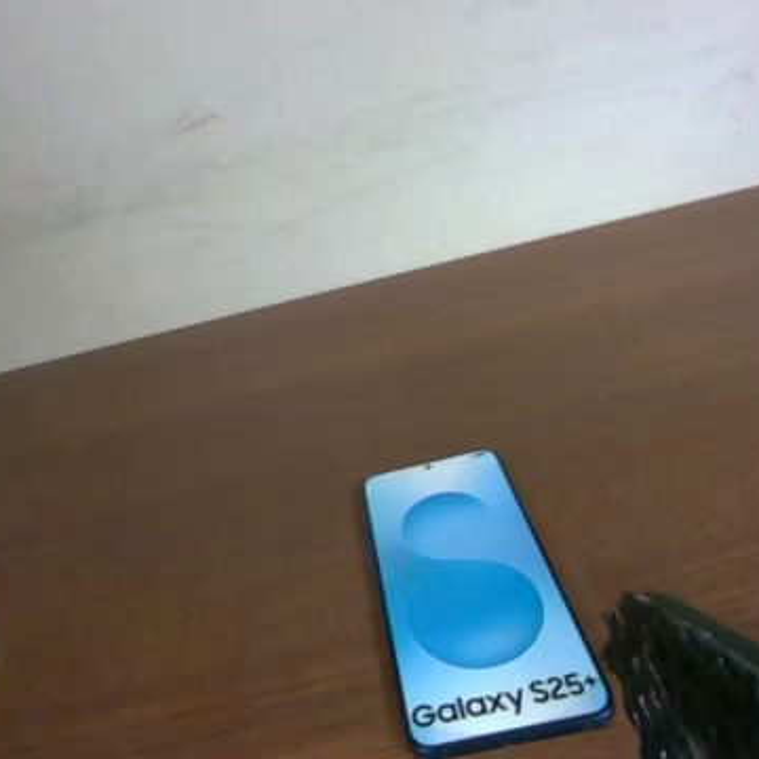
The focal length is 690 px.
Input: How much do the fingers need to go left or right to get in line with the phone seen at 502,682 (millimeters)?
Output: Right 72 mm.
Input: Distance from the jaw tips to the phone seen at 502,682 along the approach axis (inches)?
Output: ~4.3 in.
